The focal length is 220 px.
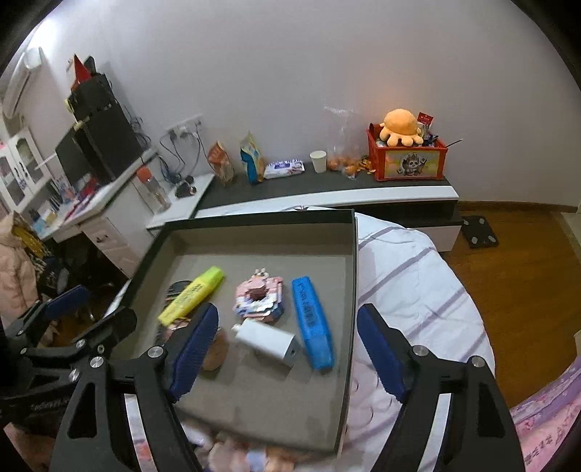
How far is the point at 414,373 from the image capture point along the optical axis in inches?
2.45

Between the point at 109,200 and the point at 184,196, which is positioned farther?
the point at 184,196

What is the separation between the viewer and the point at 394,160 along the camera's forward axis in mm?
778

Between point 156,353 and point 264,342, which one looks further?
point 264,342

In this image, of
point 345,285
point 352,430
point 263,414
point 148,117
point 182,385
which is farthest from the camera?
point 148,117

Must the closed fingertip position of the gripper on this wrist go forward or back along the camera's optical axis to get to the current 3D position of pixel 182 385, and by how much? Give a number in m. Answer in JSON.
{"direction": "back", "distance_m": 0.064}

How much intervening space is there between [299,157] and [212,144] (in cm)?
46.6

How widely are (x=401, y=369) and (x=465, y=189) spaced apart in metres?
1.496

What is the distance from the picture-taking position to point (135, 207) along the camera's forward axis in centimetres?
93.5

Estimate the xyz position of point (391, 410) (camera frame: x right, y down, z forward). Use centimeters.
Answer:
(9.3, 14.3, 14.4)

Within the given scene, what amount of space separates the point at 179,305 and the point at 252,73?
3.240 ft

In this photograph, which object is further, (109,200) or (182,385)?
(109,200)

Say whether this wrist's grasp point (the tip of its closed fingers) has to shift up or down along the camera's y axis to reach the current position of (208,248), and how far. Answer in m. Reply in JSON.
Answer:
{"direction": "up", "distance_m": 0.037}

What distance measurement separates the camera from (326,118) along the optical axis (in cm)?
83.5

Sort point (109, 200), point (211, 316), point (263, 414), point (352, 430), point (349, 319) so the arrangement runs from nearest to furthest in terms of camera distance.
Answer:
point (211, 316) < point (352, 430) < point (263, 414) < point (349, 319) < point (109, 200)

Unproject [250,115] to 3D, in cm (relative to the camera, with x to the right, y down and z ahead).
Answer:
(-16.9, -63.2, 91.7)

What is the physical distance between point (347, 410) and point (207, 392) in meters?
0.147

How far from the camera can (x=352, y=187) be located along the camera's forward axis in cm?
87.0

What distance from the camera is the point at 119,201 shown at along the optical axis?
82.8cm

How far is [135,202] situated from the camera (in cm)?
93.4

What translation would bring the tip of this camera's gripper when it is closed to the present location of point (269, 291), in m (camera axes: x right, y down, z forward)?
(-0.019, 0.008, 0.101)

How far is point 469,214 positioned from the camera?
109.1 centimetres

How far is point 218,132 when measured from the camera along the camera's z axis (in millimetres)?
990

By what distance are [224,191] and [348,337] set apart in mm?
1017

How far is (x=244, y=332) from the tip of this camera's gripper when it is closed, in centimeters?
7.9

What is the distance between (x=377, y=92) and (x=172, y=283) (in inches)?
40.90

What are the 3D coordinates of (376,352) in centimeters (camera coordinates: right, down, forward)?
(4.0, 4.5, 8.6)
